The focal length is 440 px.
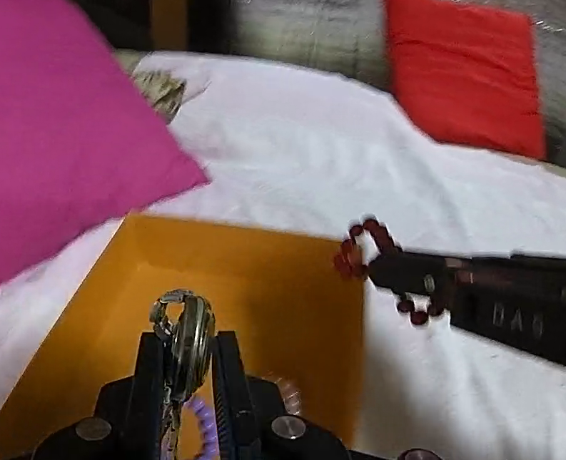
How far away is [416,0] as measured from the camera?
911 millimetres

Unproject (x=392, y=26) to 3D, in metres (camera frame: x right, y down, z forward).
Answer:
(0.277, -0.466, 0.933)

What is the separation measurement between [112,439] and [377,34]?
3.660 feet

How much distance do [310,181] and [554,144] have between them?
93.8 cm

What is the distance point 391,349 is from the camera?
33.8 centimetres

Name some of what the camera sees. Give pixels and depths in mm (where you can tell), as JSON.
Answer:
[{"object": "purple bead bracelet", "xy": [208, 438]}, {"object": "red bracelet", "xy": [361, 242]}, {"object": "red cushion", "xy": [460, 71], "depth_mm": 879}, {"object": "metal wristwatch", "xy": [182, 334]}, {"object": "open orange box", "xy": [274, 270], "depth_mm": 364}]

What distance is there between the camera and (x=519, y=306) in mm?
109

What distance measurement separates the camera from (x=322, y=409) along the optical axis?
11.07 inches

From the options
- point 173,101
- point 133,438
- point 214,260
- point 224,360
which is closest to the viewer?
point 133,438

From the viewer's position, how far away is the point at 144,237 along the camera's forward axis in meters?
0.357

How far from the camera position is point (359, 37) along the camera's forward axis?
1.024 m

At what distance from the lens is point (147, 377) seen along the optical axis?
0.091m

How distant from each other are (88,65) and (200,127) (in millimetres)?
208

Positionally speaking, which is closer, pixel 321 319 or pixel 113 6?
pixel 321 319

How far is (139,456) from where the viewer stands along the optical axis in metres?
0.068

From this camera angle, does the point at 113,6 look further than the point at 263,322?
Yes

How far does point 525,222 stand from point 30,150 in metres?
0.607

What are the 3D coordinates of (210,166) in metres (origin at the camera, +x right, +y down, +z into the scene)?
(-0.100, -0.089, 0.601)
